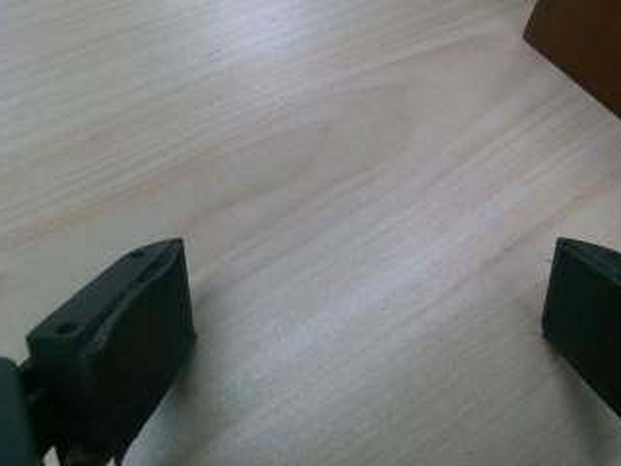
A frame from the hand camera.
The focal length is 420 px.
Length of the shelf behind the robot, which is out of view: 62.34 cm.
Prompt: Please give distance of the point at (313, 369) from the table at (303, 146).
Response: 6.8 cm

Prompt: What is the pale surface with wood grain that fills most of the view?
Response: A wooden tabletop

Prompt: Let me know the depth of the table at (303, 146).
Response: 13.3 cm

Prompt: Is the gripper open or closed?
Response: The gripper is open, with a wide gap between its fingers.

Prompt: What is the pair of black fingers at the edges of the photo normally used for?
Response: They are used to grasp and hold objects.

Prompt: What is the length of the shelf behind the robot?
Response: 62.34 cm

